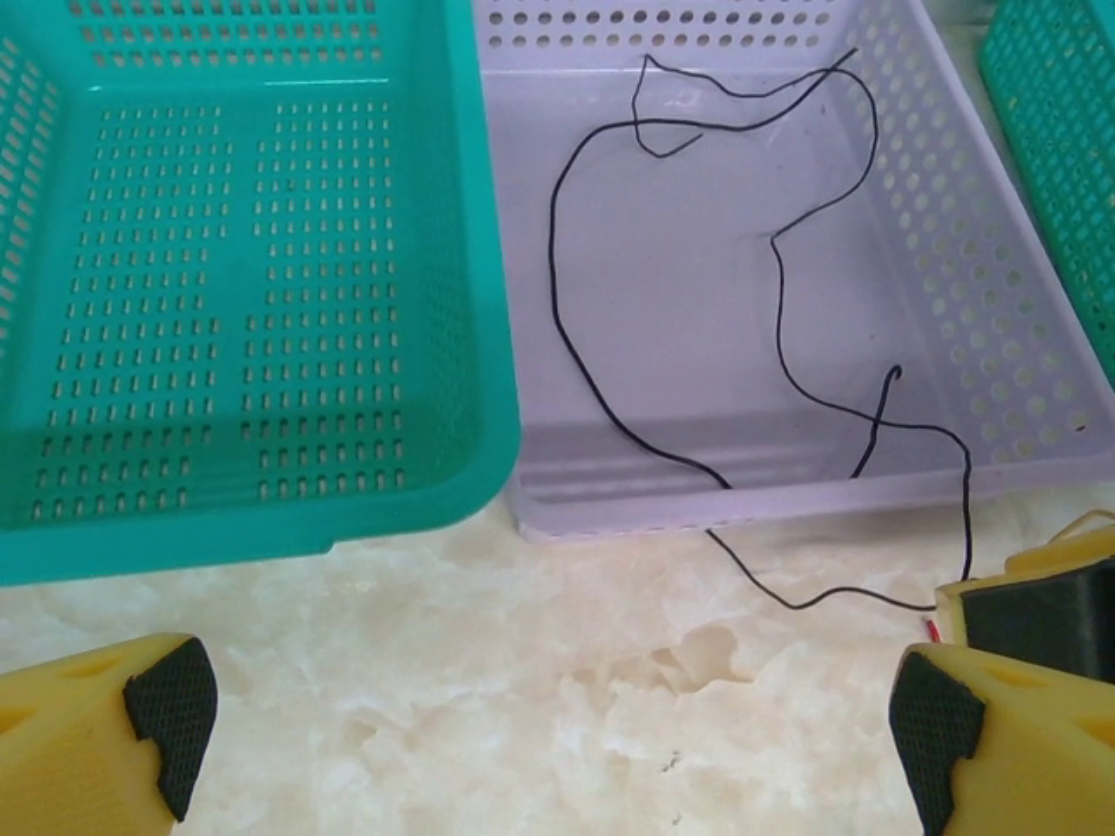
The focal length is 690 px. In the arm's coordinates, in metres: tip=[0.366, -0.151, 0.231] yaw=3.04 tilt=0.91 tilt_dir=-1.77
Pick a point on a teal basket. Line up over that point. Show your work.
Teal basket: at (256, 340)
Going straight down, the gripper lands at: (488, 728)
Gap right in the picture ≈ -0.125 m
Gap up in the picture ≈ 0.179 m
Picture right, in the arm's axes = (cos(yaw), sin(yaw)) = (cos(3.04), sin(3.04)) = (-0.995, 0.101)
Picture up, in the arm's axes = (-sin(yaw), cos(yaw)) = (-0.101, -0.995)
Move = gap right × picture right + gap up × picture up = -0.125 × (-0.995, 0.101) + 0.179 × (-0.101, -0.995) = (0.106, -0.191) m
Target = tip + move = (0.366, -0.151) + (0.106, -0.191) = (0.472, -0.342) m
Length of the move = √(0.106² + (-0.191)²) = 0.218 m
Lined up before moving (within 0.02 m)? 0.218 ≥ 0.02, so no
